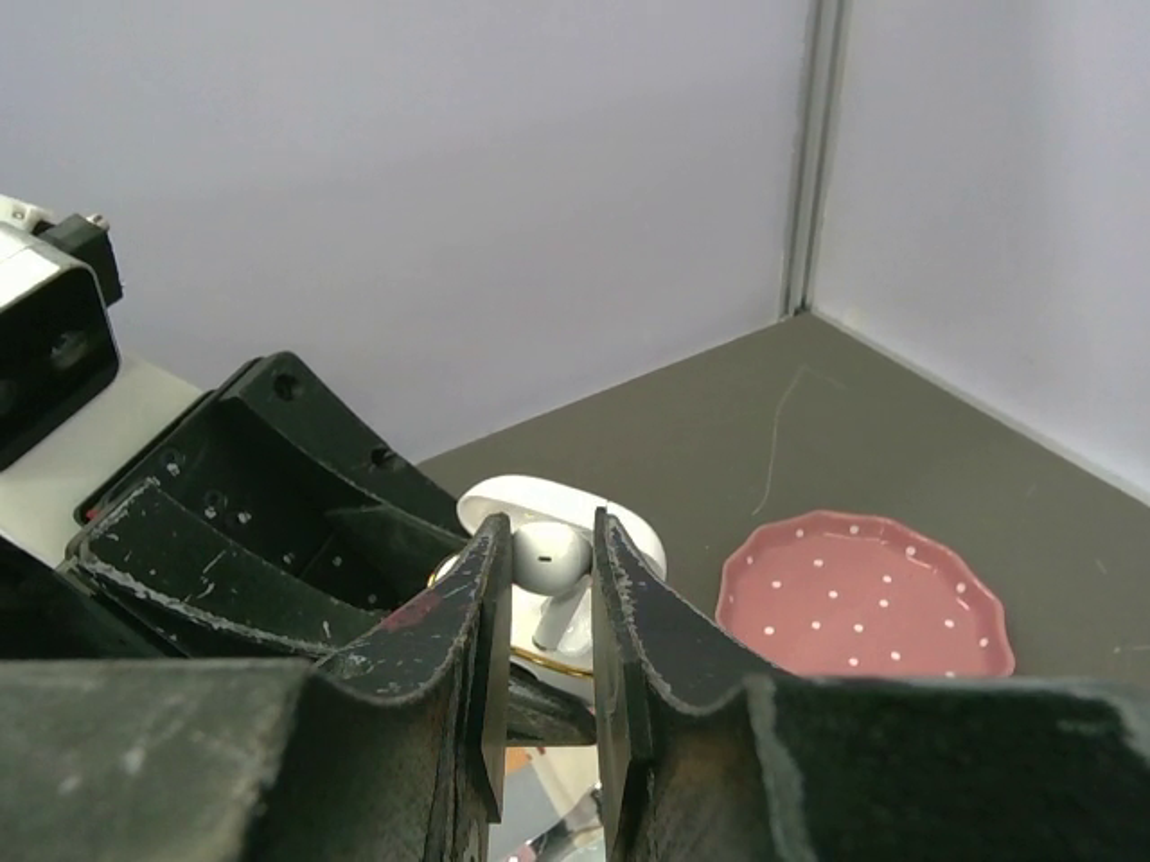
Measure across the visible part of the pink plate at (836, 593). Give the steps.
Actual size ≈ 19.1 cm
Edges: (721, 591), (994, 597)
Size in the image = √((994 - 721)² + (597 - 591)²) = 273 px
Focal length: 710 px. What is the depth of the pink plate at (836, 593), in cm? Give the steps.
Distance = focal length × actual size / size in the image = 710 × 19.1 / 273 = 49.7 cm
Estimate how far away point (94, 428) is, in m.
0.17
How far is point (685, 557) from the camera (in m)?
0.58
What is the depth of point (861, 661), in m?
0.48
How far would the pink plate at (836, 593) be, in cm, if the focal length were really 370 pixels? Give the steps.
Distance = focal length × actual size / size in the image = 370 × 19.1 / 273 = 25.9 cm
